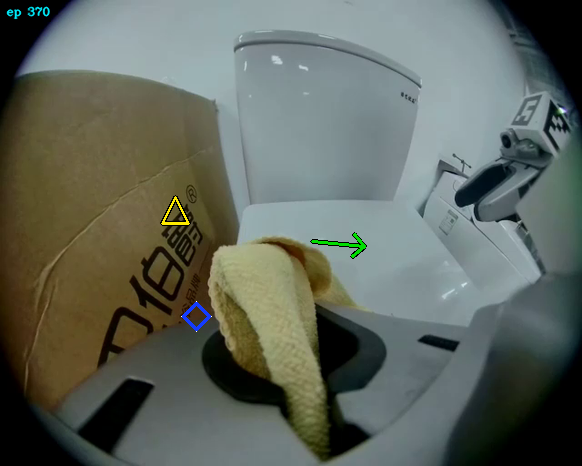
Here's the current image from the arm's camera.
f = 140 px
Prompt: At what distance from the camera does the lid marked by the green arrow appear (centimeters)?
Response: 17.3

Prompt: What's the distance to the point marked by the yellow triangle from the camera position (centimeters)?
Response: 17.3

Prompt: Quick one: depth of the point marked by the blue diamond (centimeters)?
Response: 18.1

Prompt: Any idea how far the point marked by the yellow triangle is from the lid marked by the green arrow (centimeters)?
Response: 28.2

